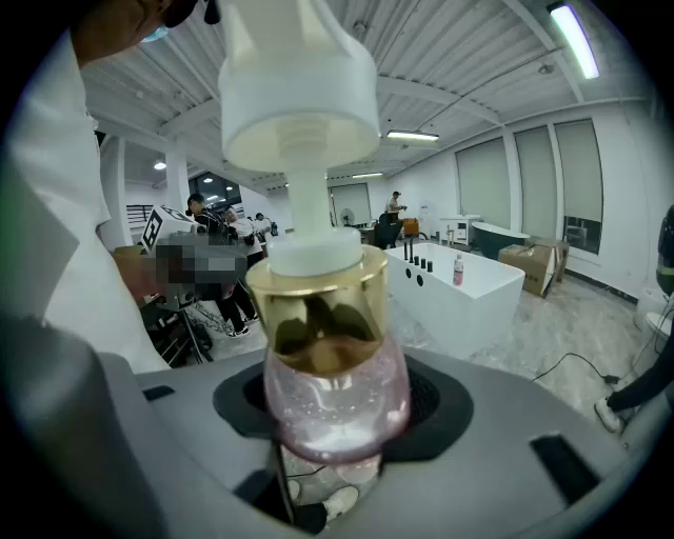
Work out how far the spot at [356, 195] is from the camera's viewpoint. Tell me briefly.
Depth: 658 cm.
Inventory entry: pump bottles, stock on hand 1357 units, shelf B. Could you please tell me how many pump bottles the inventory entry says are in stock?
The entry lists 1357 units in stock.
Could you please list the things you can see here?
I can see a pump bottle, a gripper, bathtubs, a smaller bottle, cardboard boxes, windows, ceiling lights, a cable and several people.
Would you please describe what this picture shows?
A wide-angle view from a gripper shows a pump bottle up close in a bright white workshop, with bathtubs, boxes and several people in the background.
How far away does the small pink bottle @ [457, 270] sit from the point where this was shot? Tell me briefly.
87 cm.
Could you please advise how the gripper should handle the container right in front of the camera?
Gently, keeping it upright.
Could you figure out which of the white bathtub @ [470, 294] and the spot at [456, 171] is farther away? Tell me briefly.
The spot at [456, 171] is farther.
